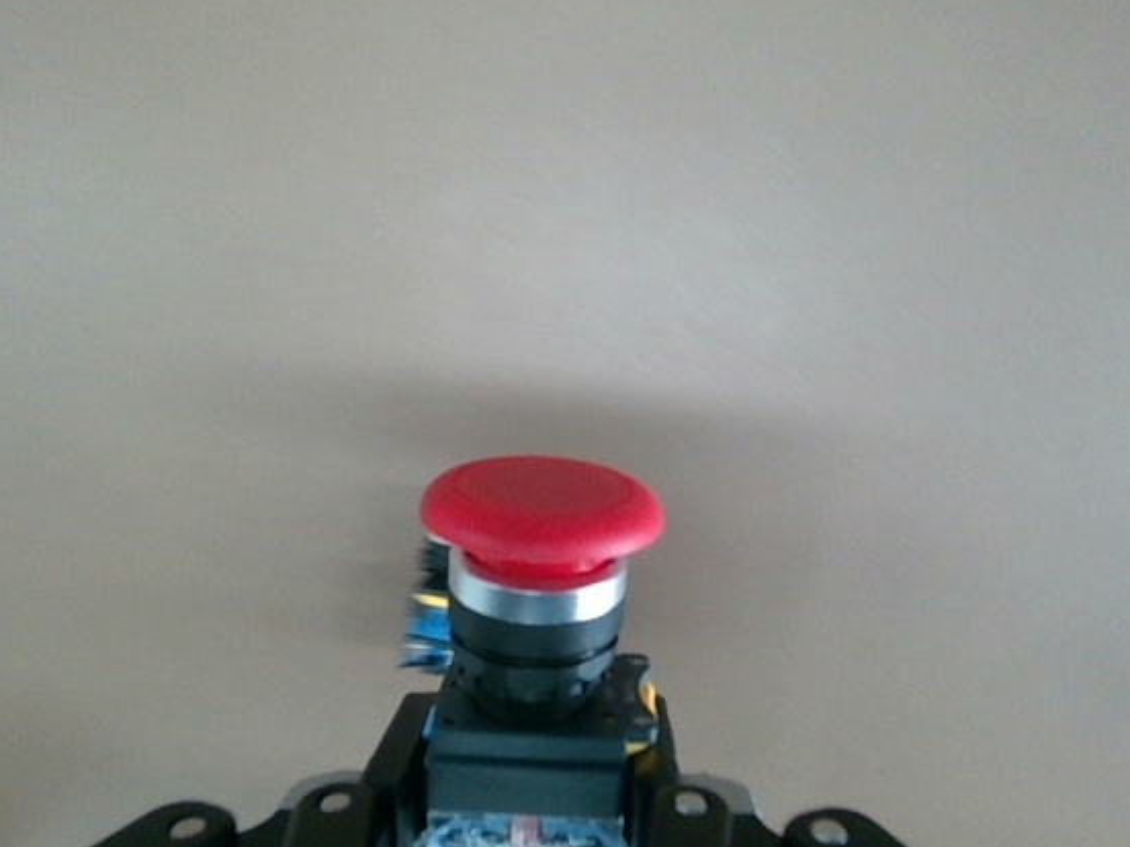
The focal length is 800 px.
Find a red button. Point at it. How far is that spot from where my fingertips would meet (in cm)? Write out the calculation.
Where the fingertips would meet: pixel (538, 743), depth: about 16.4 cm
Red button: pixel (541, 522), depth: about 12.2 cm
Ahead = object depth - fingertip depth = 12.2 - 16.4 = -4.2 cm
Right of the fingertips: about 0.3 cm
Down from the fingertips: about -4.9 cm
Straight-line distance = sqrt(ahead^2 + right^2 + down^2) = sqrt((-4.2)^2 + 0.3^2 + (-4.9)^2) = 6.5 cm
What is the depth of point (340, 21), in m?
0.338
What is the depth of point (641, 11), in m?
0.333
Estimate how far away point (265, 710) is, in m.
0.389
